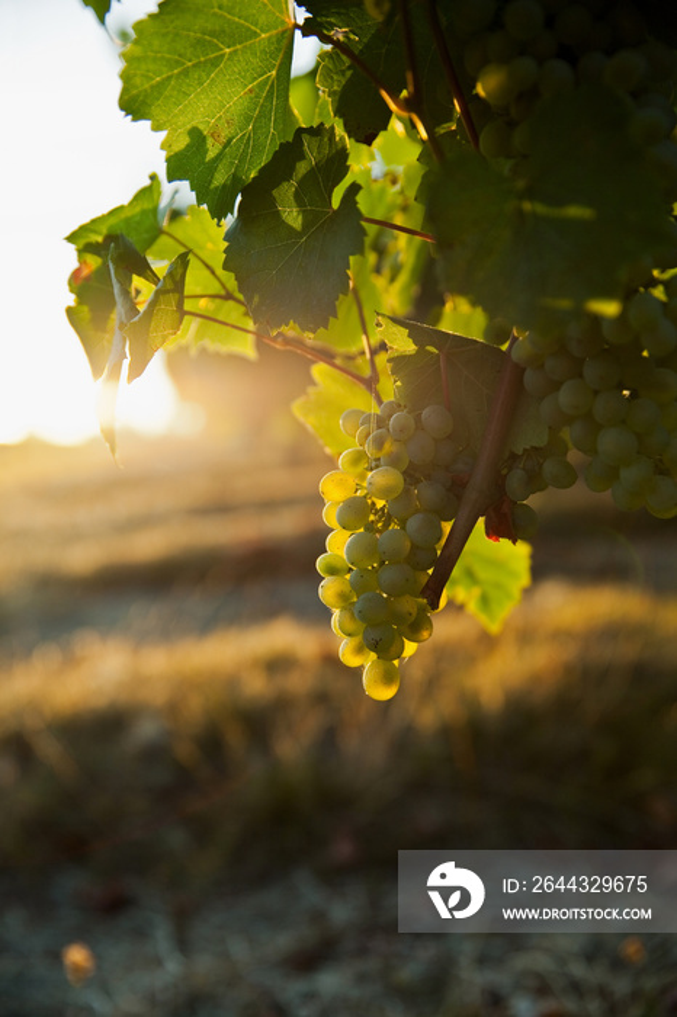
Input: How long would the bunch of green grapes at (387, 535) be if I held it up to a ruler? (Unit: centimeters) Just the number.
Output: 14.5
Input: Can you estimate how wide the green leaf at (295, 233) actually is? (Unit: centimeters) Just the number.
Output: 6.8
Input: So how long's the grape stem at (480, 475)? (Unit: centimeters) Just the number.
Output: 13.8
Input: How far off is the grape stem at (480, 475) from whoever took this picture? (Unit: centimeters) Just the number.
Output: 55.5
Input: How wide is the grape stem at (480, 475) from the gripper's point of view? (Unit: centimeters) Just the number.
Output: 1.2
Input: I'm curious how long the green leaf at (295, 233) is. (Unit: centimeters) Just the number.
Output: 10.6
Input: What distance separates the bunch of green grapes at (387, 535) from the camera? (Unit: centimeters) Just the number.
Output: 57.2
